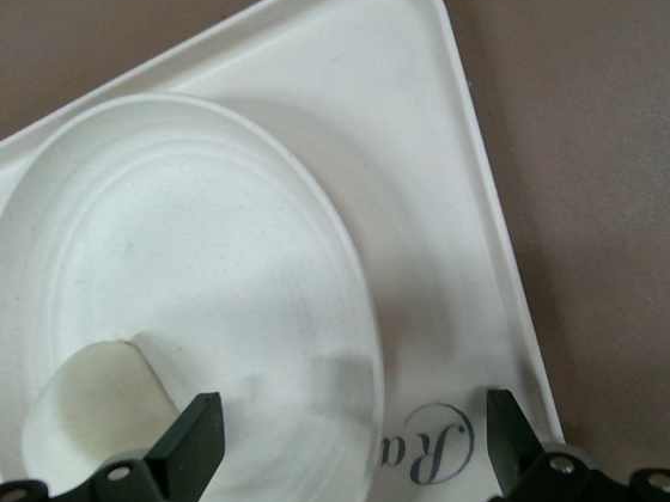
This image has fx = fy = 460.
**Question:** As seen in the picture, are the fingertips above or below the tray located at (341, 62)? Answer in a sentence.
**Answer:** The fingertips appear below the tray located at (341, 62) in the picture.

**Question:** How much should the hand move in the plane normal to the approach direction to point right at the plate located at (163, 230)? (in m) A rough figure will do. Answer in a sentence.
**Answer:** To center the plate located at (163, 230) on the tool axis, the gripper moves 0.09 m to the left and 0.06 m up.

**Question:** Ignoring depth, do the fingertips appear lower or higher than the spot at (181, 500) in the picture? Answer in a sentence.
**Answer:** In the picture, the fingertips appear higher than the spot at (181, 500).

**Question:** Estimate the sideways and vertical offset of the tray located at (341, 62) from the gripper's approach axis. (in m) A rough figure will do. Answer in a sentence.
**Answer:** To line the gripper up with the tray located at (341, 62) in its own frame, it should move 0.01 m to the left and 0.12 m up.

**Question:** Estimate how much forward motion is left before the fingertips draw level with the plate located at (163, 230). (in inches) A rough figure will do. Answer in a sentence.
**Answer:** Depth-wise, along the approach, the plate located at (163, 230) lies in front of the fingers by 2 in.

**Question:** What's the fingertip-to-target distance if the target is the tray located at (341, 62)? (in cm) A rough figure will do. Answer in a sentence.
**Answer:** Distance from the claw tips to the tray located at (341, 62) is estimated at 12 cm.

